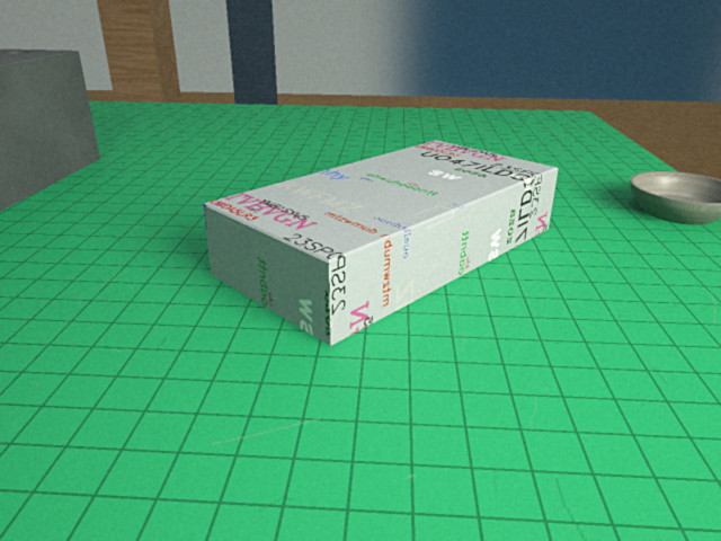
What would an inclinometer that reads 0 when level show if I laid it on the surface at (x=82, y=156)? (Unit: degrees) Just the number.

90

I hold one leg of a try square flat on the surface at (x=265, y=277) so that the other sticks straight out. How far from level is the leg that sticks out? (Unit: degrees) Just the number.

0

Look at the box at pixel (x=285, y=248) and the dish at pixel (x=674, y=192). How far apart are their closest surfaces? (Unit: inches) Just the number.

2.3

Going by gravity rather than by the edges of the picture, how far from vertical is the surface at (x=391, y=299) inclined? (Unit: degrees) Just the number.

0

